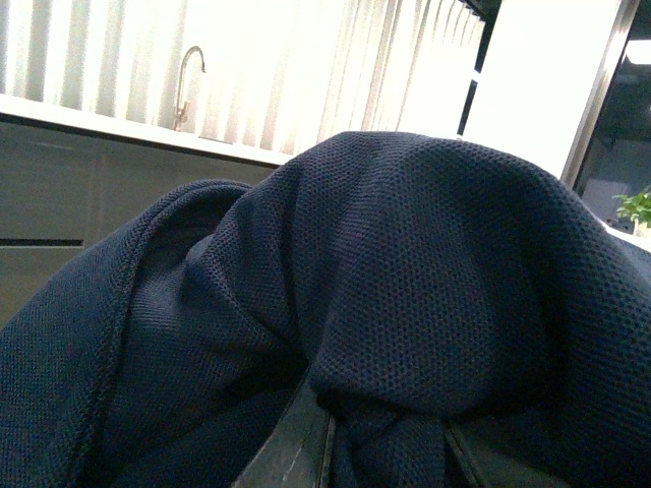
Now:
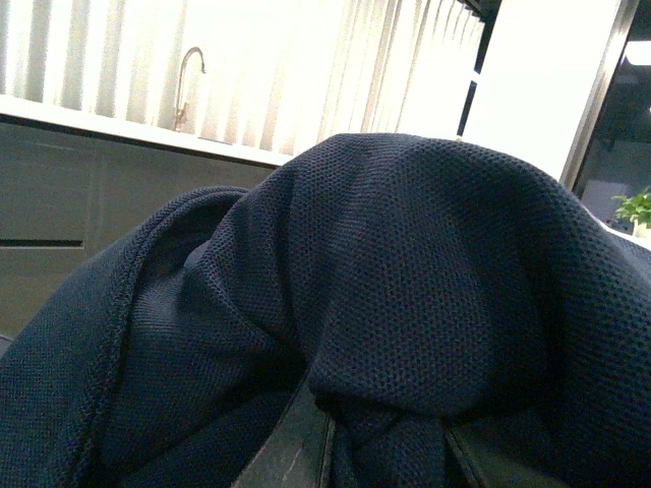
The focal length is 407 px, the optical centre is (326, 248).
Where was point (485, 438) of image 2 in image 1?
on the gripper
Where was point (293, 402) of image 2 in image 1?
on the gripper
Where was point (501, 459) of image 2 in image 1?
on the gripper
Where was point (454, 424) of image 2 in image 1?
on the gripper
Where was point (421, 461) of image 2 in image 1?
on the gripper
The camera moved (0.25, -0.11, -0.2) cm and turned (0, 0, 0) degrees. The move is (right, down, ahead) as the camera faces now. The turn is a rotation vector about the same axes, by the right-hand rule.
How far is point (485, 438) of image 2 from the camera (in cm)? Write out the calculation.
Match in image 1: it moves with the camera, so can't triangulate
Depth by eye ≈ 6.3 cm
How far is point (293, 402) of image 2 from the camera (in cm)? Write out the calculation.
Match in image 1: it moves with the camera, so can't triangulate
Depth by eye ≈ 7.0 cm
